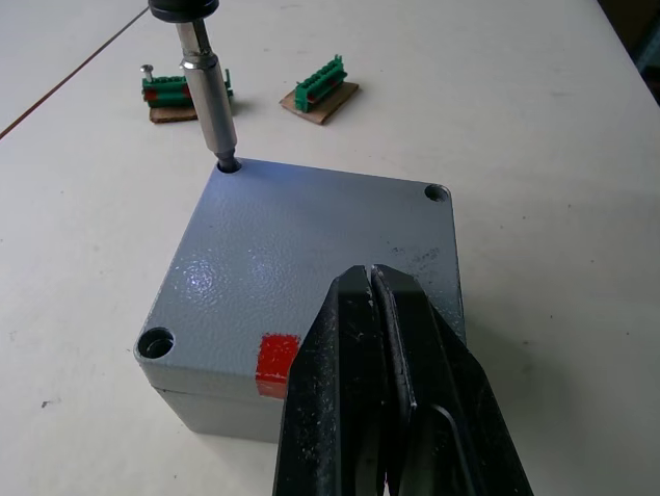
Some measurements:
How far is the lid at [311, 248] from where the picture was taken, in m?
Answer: Roughly 0.117 m.
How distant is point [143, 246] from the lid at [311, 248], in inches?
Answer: About 3.8 in.
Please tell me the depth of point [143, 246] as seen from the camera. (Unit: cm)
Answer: The depth is 17.8 cm.
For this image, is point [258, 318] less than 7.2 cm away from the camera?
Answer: no
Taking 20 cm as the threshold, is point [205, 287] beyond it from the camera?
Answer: no
